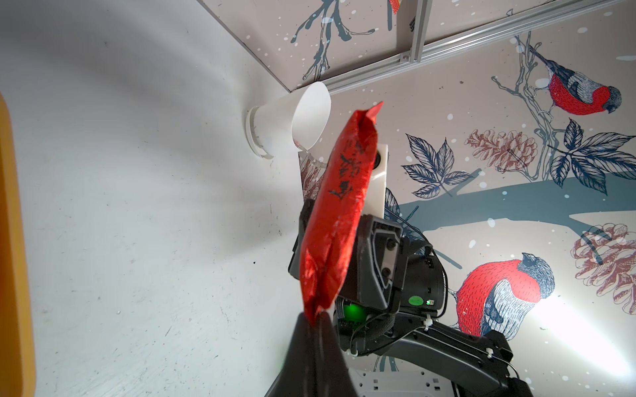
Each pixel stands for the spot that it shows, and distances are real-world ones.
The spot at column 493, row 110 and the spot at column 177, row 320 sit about 0.873 metres from each other.
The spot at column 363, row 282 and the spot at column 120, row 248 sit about 0.258 metres from each other.
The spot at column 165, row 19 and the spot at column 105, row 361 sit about 0.417 metres from each other.
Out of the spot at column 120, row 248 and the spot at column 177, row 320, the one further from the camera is the spot at column 177, row 320.
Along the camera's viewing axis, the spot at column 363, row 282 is 0.159 metres out.
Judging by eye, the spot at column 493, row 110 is 0.646 metres from the camera.
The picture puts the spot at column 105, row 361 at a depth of 0.218 metres.
